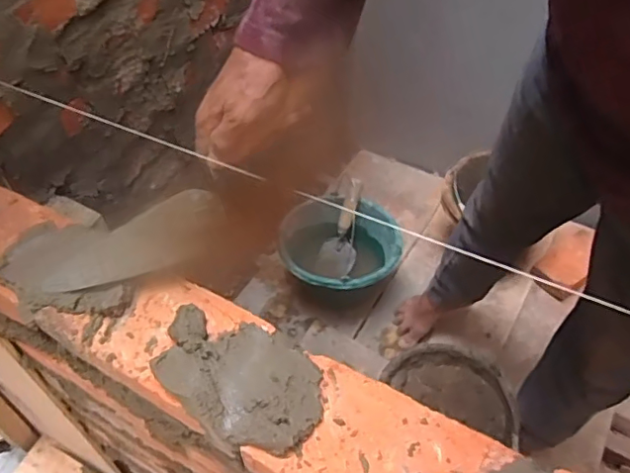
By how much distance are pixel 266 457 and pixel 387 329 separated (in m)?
0.897

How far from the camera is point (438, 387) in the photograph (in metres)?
1.050

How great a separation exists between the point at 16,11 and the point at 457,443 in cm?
62.9

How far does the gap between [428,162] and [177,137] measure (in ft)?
2.765

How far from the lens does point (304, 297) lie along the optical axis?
4.422 ft

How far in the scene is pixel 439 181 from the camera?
5.114 feet

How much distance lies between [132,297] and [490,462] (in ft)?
1.035

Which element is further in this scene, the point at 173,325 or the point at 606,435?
the point at 606,435

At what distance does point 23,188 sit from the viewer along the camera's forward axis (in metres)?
0.709

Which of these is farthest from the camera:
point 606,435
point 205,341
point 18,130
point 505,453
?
point 606,435

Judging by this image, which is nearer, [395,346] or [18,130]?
[18,130]

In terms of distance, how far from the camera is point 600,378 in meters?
0.759

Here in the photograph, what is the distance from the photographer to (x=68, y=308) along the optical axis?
47.3cm

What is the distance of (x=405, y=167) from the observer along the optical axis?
1.576 meters

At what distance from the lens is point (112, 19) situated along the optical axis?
2.421 feet

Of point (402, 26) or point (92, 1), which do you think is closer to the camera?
point (92, 1)

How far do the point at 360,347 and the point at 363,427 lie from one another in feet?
2.748

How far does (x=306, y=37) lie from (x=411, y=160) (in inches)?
47.03

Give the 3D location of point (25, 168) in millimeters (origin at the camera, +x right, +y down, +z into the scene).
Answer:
(-371, -87, 704)

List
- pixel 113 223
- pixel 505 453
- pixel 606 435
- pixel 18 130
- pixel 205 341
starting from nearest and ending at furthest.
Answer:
pixel 505 453 < pixel 205 341 < pixel 18 130 < pixel 113 223 < pixel 606 435

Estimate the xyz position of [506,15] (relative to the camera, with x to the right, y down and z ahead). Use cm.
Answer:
(44.8, -51.6, 128.5)

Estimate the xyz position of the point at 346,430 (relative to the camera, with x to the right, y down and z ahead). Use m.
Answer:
(0.024, 0.145, 0.412)

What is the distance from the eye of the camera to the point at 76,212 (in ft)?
2.388
